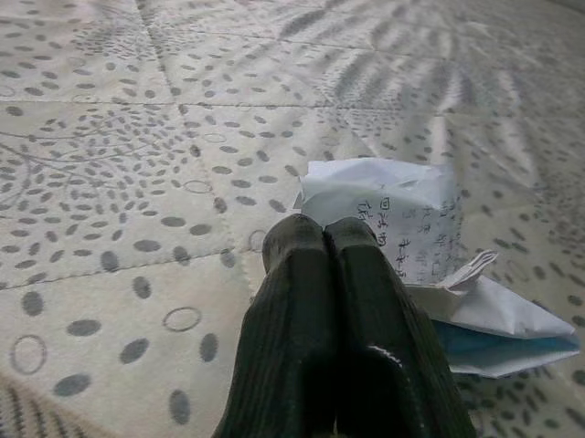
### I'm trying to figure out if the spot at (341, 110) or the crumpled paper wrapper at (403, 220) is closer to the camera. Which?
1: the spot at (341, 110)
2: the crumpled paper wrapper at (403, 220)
2

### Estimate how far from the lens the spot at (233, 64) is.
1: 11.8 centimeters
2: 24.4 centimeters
2

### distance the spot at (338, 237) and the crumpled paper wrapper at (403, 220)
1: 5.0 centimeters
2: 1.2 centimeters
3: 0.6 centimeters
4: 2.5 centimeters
1

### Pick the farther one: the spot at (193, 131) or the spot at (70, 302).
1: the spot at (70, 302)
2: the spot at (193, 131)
2

